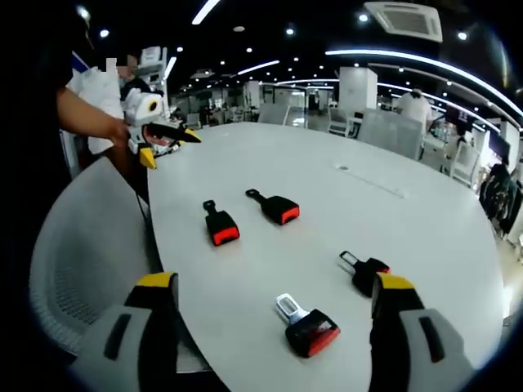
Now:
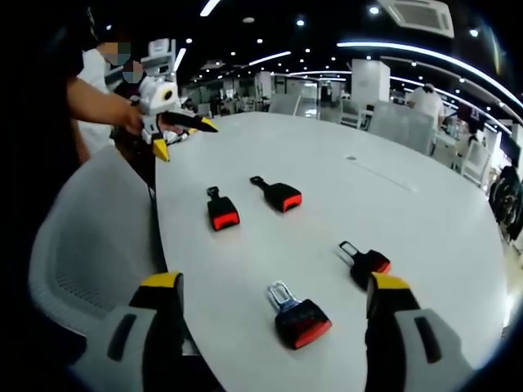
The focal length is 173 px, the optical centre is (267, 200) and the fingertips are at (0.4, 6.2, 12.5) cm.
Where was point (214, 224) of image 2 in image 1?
[214, 240]
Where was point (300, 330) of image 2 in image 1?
[311, 339]
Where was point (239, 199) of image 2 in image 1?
[236, 213]
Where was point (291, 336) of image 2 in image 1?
[303, 347]
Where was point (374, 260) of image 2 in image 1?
[375, 267]
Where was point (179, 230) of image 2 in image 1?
[177, 246]
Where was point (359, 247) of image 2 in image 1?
[359, 256]
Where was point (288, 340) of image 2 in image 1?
[301, 350]
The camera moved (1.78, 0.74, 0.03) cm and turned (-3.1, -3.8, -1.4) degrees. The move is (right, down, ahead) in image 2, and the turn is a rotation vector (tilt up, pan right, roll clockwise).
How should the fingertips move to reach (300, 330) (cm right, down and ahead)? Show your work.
Match in image 1: (311, 339)
Lens distortion: too large to triangulate
Depth ≈ 13.3 cm
Right of the camera ≈ 3.2 cm
Down from the camera ≈ 12.7 cm
From the fingertips = (right, down, depth) - fingertips = (3.2, 12.7, 13.3) - (0.4, 6.2, 12.5) = (2.8, 6.5, 0.8) cm
Between the fingers? no
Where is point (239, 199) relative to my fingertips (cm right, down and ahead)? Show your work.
Match in image 1: (236, 213)
Lens distortion: small
Corrected for the turn = (236, 213) rotated by (3.1, 3.8, 1.4) degrees = (248, 203)
Parallax in x = 248 - 239 = 9 px, too small to triangulate
Depth ≈ 36.9 cm
Right of the camera ≈ -6.2 cm
Down from the camera ≈ -0.1 cm
From the fingertips = (right, down, depth) - fingertips = (-6.2, -0.1, 36.9) - (0.4, 6.2, 12.5) = (-6.6, -6.3, 24.4) cm
Between the fingers? no
